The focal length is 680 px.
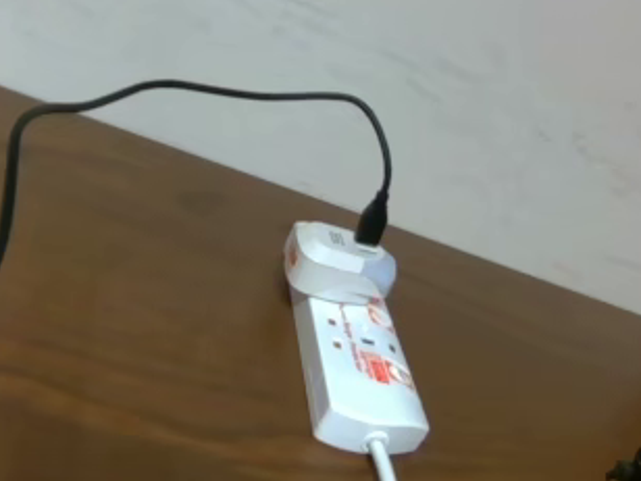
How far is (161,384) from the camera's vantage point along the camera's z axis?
0.346 metres

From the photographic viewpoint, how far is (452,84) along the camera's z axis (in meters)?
0.609

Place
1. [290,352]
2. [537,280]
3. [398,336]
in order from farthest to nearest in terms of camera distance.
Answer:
[537,280] > [398,336] > [290,352]

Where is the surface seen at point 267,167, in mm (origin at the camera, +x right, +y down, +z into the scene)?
(-50, -67, 629)

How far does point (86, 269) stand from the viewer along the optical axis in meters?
0.404

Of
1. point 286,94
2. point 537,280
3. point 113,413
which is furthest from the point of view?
point 537,280

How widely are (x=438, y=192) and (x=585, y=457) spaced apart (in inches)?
11.19

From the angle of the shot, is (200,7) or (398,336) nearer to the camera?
(398,336)

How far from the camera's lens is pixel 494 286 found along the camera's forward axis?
0.634 meters

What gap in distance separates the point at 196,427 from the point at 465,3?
422mm

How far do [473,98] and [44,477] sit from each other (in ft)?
1.582

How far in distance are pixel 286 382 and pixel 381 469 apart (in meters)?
0.079

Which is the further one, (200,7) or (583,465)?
(200,7)

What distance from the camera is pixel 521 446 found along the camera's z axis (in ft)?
1.417

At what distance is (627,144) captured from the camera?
65.0 centimetres

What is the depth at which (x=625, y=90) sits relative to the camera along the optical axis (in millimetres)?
625

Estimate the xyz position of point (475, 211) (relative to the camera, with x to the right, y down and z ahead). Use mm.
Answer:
(148, -27, 669)

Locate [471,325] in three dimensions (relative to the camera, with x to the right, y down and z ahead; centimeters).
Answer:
(11.9, 6.9, 54.8)

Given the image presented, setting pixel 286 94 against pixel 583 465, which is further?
pixel 286 94

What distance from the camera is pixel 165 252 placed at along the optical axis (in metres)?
0.457

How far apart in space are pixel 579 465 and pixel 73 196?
15.18 inches

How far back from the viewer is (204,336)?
0.396m

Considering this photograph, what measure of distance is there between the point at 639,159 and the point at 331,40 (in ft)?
1.025
